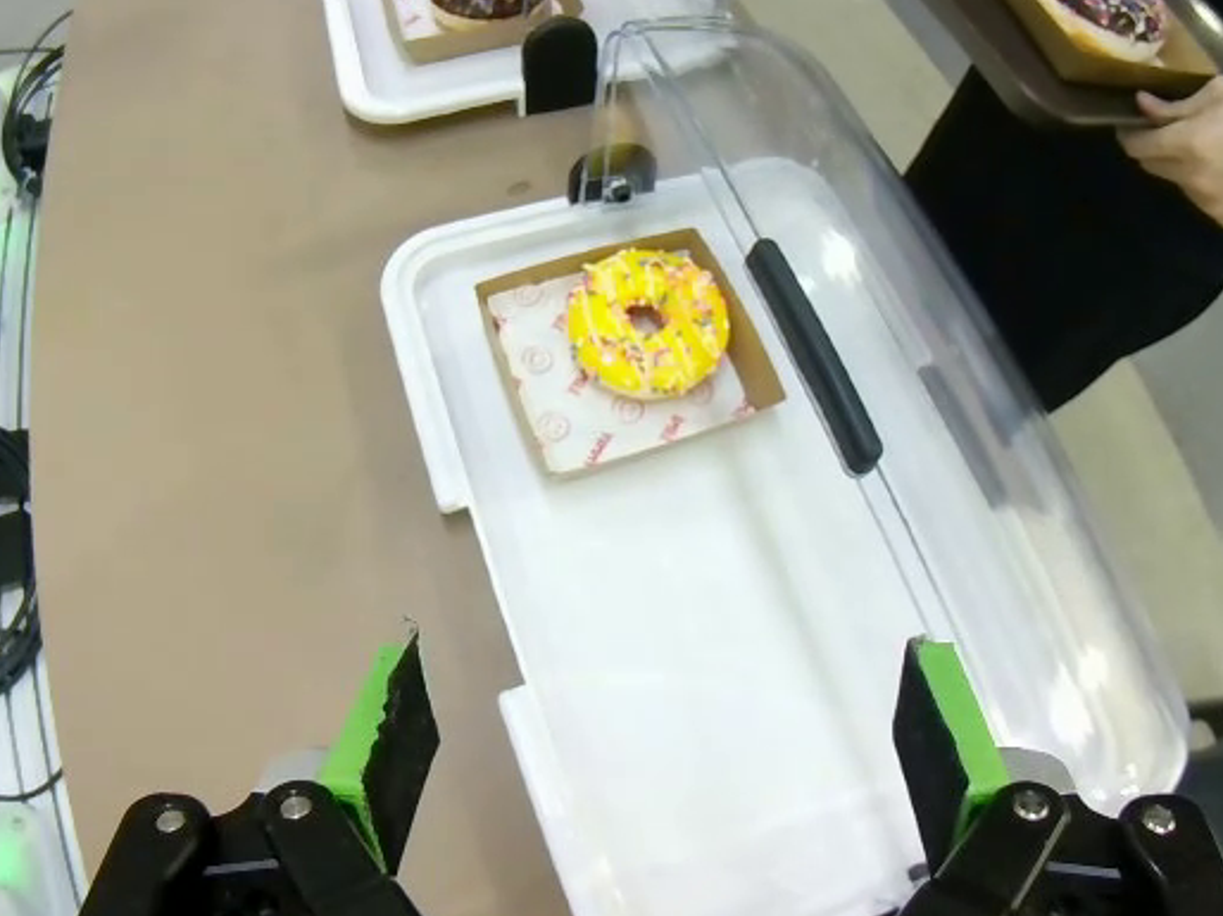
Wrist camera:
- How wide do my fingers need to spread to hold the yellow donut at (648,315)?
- It's about 9.1 centimetres across.
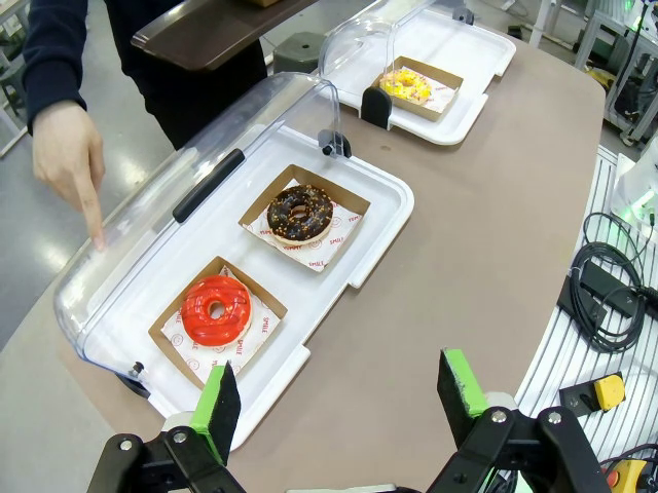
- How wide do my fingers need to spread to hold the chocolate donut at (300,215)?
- It's about 9.1 centimetres across.
